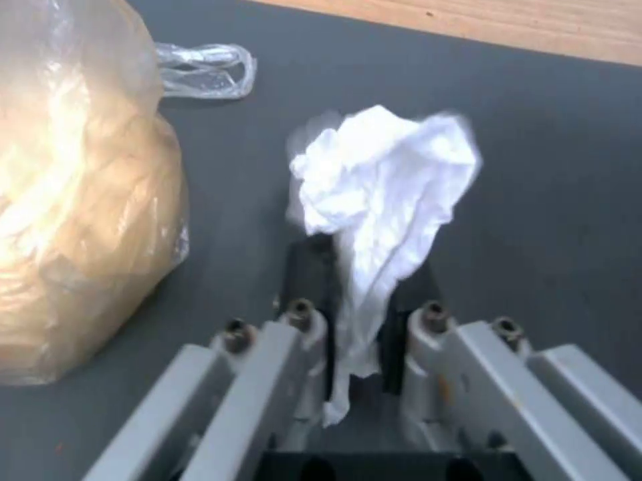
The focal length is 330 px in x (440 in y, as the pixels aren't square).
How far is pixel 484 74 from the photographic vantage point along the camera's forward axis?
18.3 cm

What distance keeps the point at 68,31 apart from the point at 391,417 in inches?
4.92

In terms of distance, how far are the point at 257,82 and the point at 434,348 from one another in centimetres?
13.0

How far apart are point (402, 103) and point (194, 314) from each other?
4.90 inches

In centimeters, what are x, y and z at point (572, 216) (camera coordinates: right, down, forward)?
(11.6, -0.8, 15.0)

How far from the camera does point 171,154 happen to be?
0.11 metres

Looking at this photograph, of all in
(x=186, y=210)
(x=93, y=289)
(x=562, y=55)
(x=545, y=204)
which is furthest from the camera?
(x=562, y=55)

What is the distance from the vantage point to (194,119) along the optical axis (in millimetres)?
151

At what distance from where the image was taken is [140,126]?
0.316 ft

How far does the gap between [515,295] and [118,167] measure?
0.14 m

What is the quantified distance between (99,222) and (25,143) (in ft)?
0.07

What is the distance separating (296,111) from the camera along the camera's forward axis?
0.16m

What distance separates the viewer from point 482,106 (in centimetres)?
17.2

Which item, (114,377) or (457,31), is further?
(457,31)

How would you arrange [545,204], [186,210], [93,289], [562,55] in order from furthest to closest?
[562,55] > [545,204] > [186,210] > [93,289]

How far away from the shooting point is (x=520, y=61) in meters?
0.19

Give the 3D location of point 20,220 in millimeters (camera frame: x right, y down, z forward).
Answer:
(-72, -3, 77)

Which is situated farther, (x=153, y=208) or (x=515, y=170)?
(x=515, y=170)

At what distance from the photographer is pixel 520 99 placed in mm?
177

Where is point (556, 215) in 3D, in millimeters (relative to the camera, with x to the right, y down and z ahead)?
(108, -8, 149)

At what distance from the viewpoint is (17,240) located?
77mm

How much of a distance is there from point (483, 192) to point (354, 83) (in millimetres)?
75

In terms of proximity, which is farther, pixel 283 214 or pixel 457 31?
pixel 457 31
